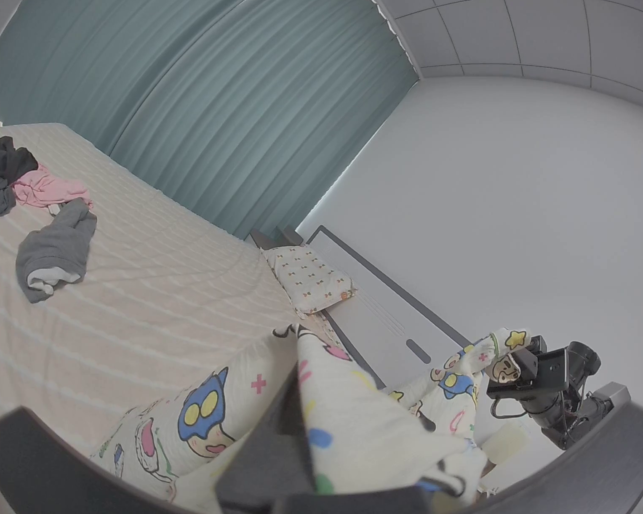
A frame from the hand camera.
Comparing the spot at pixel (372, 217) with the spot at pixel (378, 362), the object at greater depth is the spot at pixel (372, 217).
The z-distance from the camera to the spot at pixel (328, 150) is 1.86 m.
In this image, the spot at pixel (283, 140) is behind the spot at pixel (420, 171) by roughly 0.22 m.
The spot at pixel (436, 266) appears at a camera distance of 1.09 m.
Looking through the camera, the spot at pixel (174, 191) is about 1.42 m away.
